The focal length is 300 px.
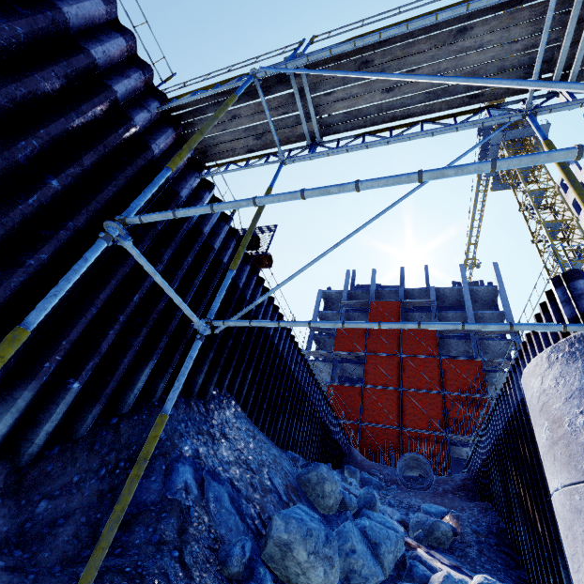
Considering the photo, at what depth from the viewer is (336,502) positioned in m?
7.42

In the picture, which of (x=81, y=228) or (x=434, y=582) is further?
(x=434, y=582)

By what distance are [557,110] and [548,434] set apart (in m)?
4.46

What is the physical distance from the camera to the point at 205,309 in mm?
7249

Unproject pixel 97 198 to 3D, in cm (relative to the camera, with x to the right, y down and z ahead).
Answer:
(-301, -145, 464)

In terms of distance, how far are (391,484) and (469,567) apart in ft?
34.0

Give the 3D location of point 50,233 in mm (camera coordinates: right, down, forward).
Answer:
(-3272, -794, 4061)

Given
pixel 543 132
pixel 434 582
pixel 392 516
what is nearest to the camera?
pixel 543 132

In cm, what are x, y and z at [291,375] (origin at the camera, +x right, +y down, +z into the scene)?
(-2, 338, 1225)

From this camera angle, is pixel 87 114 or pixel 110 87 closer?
pixel 87 114

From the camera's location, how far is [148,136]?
5.74 m

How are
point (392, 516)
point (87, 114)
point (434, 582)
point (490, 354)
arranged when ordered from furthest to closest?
point (490, 354)
point (392, 516)
point (434, 582)
point (87, 114)

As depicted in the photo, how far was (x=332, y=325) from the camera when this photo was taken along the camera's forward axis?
9.95 feet

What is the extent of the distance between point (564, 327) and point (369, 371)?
110ft

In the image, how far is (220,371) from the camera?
776 cm

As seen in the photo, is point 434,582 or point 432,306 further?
point 432,306

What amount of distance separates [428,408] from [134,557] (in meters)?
31.9

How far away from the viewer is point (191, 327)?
6556mm

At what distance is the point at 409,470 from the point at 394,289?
1011 inches

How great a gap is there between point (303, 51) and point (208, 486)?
7.41 metres

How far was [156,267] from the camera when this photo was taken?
5696 millimetres

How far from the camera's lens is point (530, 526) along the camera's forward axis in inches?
368

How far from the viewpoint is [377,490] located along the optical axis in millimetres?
16867
